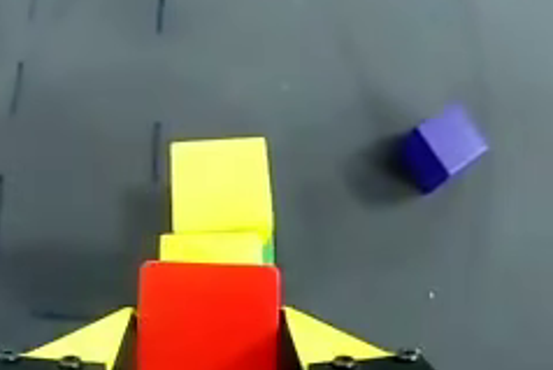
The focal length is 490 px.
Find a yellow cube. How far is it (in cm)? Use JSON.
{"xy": [221, 175], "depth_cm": 15.3}
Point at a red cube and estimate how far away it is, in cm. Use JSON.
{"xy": [207, 317], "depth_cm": 9.9}
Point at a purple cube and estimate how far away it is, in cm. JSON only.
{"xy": [444, 143], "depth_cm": 22.1}
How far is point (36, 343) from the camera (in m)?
0.213
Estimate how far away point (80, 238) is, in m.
0.236
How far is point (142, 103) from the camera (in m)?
0.267
